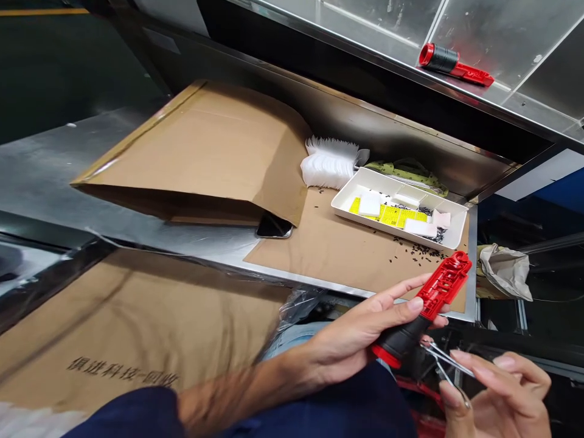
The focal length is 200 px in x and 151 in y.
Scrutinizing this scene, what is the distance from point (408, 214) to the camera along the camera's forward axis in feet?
1.781

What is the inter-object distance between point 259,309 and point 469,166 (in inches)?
33.23

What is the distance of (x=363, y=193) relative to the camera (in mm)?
599

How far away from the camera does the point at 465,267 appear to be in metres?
0.160

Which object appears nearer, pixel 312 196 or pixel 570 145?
pixel 570 145

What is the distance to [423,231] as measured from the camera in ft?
1.589

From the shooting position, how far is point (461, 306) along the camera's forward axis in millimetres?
388

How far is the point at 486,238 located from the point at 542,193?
91.0 centimetres

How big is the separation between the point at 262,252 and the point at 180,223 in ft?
0.656

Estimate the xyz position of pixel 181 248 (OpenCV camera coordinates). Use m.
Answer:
(-0.207, 0.083, 0.589)

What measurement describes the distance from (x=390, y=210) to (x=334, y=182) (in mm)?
195

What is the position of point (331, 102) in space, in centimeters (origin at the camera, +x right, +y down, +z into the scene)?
(10.2, -45.4, 60.3)

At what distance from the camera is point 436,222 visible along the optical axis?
0.491 m

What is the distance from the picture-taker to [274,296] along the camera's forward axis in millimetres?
636

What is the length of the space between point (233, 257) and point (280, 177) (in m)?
0.254

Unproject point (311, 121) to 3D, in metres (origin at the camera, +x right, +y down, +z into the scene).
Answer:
(0.057, -0.414, 0.687)

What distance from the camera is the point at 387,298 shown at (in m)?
0.190

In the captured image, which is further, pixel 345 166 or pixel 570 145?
pixel 345 166

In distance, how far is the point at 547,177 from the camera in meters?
0.356

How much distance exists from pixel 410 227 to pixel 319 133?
503 millimetres

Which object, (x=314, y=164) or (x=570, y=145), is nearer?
(x=570, y=145)
